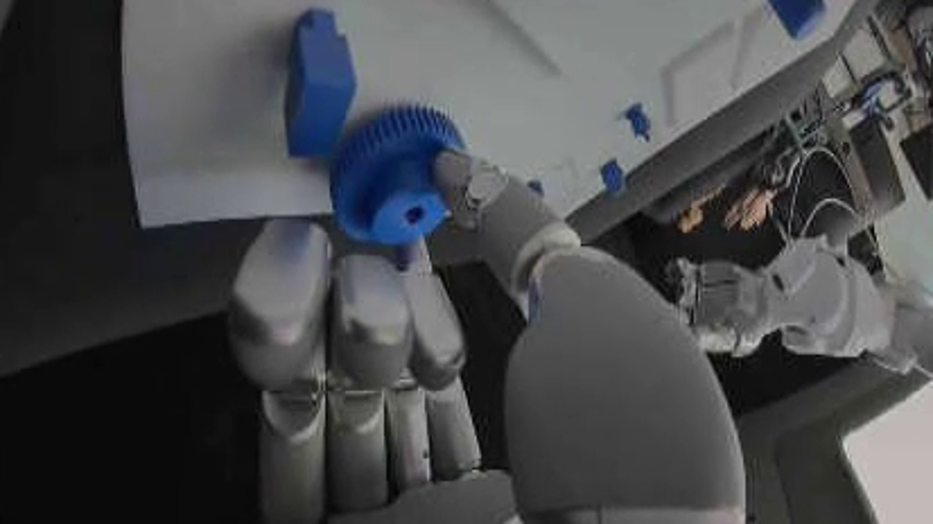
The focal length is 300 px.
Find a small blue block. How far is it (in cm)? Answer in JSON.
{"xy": [319, 82], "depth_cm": 5.2}
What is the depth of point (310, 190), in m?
0.12
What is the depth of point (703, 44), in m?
0.13
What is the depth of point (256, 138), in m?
0.08
